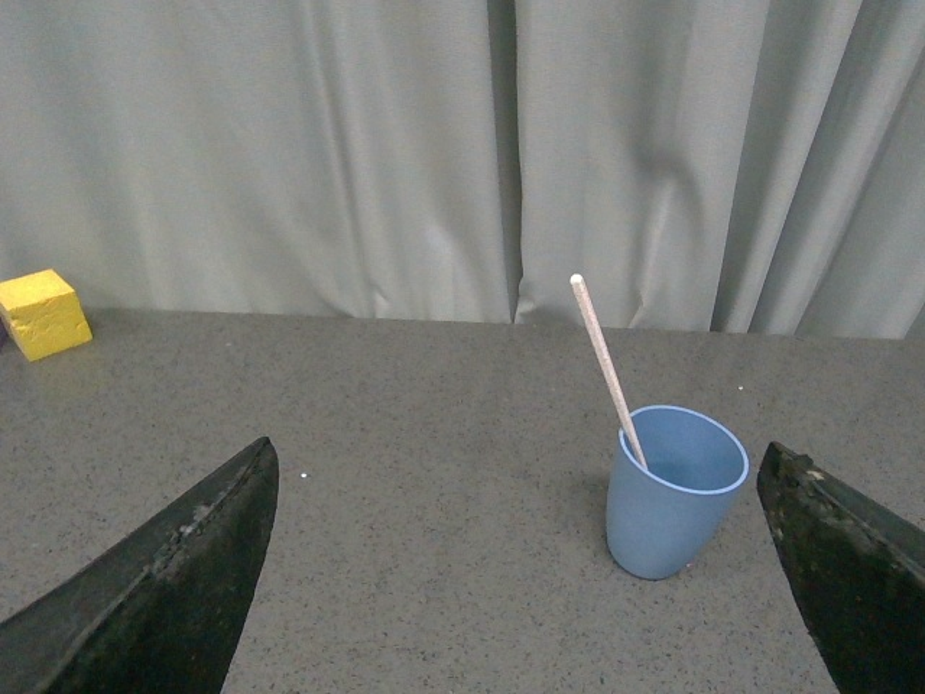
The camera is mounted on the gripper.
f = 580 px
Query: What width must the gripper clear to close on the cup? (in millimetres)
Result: 71 millimetres
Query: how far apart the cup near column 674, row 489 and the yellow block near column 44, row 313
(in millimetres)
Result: 592 millimetres
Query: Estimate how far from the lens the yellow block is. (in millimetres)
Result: 561 millimetres
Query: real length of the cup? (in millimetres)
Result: 118 millimetres
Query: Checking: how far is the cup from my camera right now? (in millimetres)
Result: 324 millimetres
